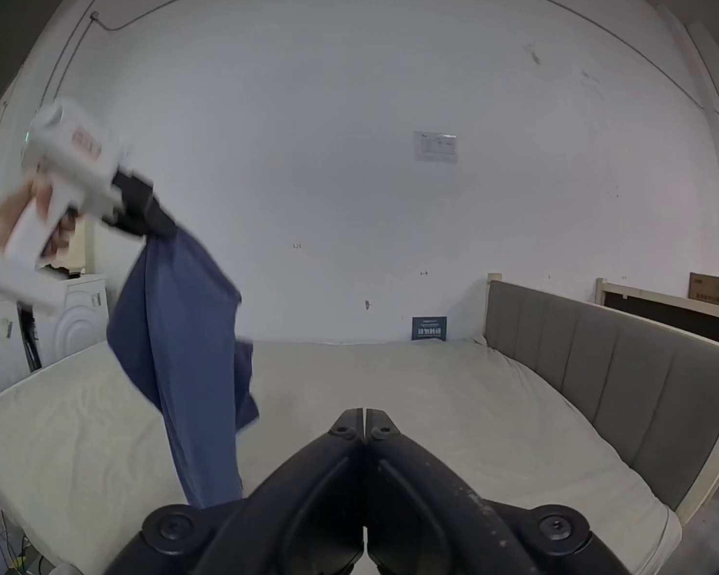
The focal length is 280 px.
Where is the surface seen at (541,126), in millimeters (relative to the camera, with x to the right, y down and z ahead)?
(1047, -947, 1191)

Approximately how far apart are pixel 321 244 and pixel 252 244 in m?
0.36

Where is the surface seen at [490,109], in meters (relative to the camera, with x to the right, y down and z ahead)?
(0.703, -0.980, 1.192)

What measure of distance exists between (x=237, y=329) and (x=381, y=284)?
2.557ft

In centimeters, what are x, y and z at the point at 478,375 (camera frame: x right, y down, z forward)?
(40.9, 30.4, 85.9)

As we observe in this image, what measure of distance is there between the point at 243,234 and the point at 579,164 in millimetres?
1976

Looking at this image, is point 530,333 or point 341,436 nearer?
point 341,436

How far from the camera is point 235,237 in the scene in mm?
1296

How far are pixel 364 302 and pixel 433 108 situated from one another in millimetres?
1071

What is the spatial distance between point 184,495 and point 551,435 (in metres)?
0.79

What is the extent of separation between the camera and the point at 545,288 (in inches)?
51.55

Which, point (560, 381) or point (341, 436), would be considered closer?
point (341, 436)

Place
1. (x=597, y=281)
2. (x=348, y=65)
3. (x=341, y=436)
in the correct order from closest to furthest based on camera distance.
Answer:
(x=341, y=436) < (x=348, y=65) < (x=597, y=281)

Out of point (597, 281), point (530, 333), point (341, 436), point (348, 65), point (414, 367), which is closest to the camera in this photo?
point (341, 436)

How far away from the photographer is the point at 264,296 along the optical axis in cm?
132.5

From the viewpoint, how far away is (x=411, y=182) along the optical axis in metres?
1.26

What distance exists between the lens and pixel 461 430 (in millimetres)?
571

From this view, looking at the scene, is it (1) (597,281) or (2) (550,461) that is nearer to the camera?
(2) (550,461)

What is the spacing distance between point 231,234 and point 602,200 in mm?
2202

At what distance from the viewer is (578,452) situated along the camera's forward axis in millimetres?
390

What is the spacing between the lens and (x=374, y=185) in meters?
1.26

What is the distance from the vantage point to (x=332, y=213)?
128.1cm

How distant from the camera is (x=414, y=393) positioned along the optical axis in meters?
0.78
